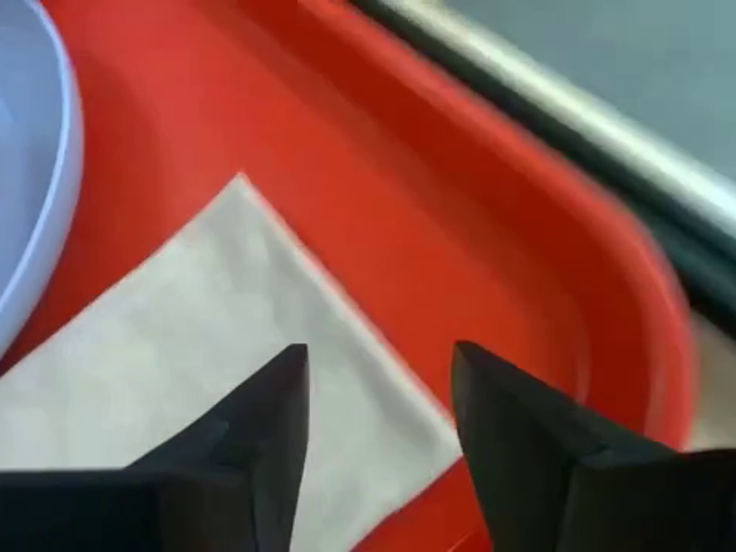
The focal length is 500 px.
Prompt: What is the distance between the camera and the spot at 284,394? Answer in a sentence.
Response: The spot at 284,394 appears at a camera distance of 0.077 m.

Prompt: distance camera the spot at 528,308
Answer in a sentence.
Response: The spot at 528,308 appears at a camera distance of 0.175 m.

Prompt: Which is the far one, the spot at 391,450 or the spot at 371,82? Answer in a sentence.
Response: Ranking the spot at 391,450 and the spot at 371,82 by depth, the farther comes out as the spot at 371,82.

